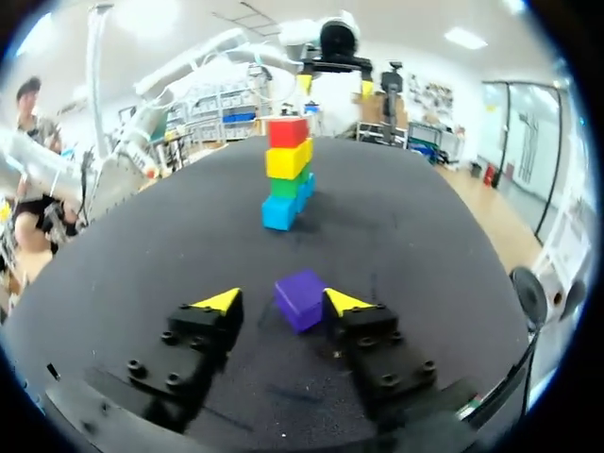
1. Less than 20 centimetres between the lens and the purple cube @ (300, 298)?
yes
2. Let me know the depth of the spot at (352, 261).
around 18.7 centimetres
3. The spot at (151, 323) and the spot at (397, 162): which of them is farther from the lens?
the spot at (397, 162)
